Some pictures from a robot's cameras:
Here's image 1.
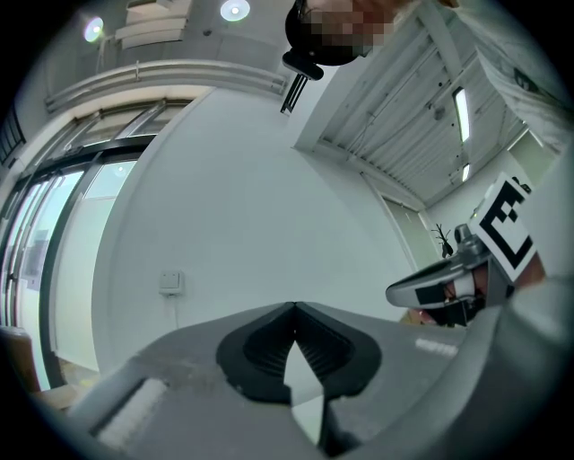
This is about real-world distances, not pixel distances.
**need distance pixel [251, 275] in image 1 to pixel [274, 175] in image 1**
665mm.

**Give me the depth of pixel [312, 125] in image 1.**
1022mm.

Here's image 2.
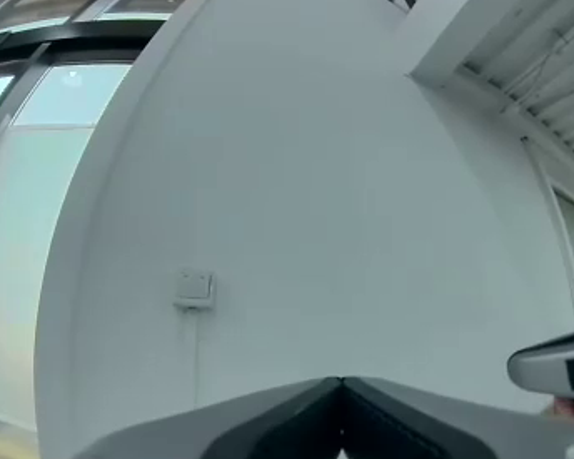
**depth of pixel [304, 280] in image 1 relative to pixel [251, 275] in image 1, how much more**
82mm.

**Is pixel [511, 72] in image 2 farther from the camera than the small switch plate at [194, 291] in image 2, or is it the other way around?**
Pixel [511, 72] in image 2.

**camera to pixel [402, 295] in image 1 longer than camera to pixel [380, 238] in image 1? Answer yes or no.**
No.

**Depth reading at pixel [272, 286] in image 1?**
531mm.

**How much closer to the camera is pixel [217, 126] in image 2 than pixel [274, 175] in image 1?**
135mm.

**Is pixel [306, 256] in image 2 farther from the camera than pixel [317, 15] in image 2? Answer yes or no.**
No.

